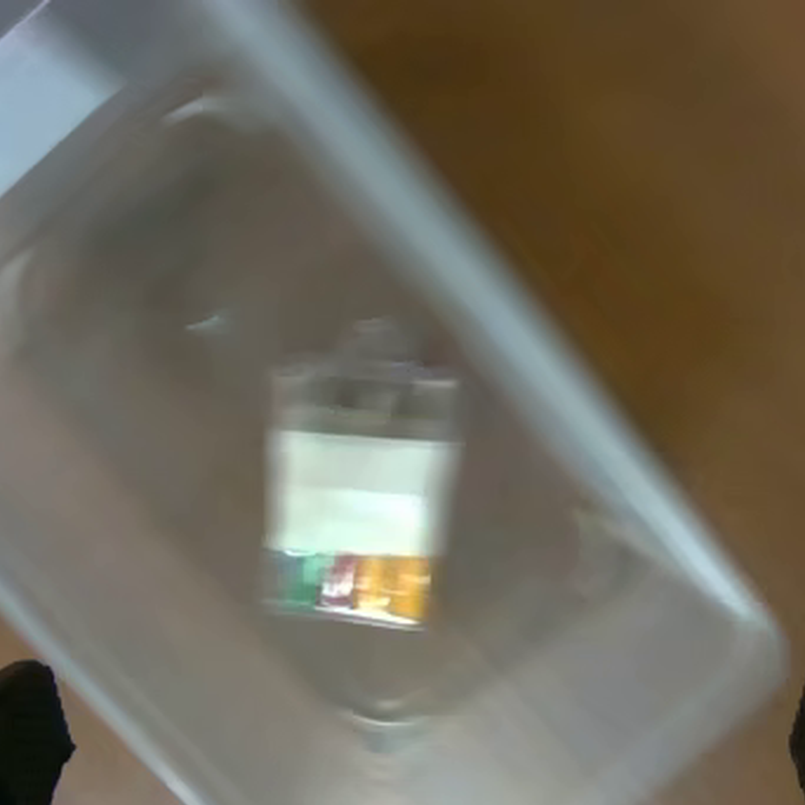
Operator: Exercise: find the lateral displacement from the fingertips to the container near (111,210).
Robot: Maybe 135 mm left.
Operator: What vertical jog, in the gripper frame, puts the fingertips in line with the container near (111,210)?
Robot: Approximately 18 mm up.
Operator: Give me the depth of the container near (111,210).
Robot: About 327 mm.
